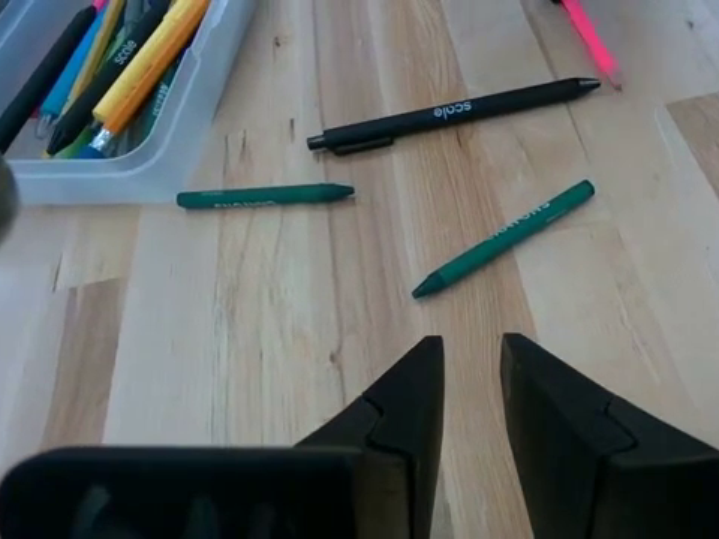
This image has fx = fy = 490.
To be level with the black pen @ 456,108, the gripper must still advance six inches.
